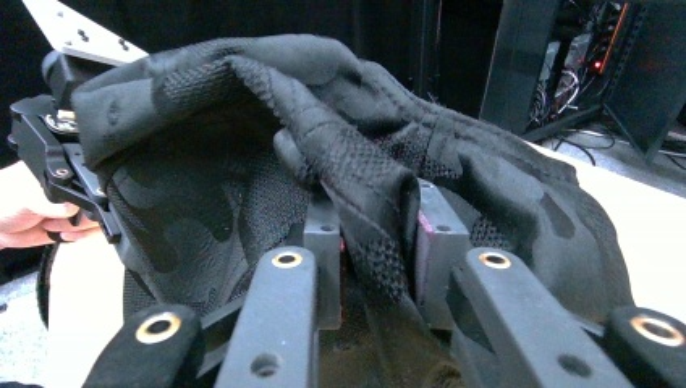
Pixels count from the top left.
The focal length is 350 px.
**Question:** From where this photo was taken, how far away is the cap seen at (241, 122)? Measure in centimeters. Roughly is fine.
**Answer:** 14 centimeters.

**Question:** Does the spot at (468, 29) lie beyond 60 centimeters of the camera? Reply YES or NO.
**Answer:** YES.

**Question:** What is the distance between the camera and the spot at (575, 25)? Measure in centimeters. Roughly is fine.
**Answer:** 143 centimeters.

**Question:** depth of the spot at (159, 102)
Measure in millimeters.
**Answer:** 114 millimeters.

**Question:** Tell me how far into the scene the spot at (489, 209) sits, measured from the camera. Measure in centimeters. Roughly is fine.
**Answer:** 13 centimeters.

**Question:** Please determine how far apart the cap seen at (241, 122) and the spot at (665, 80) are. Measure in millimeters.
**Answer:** 1649 millimeters.

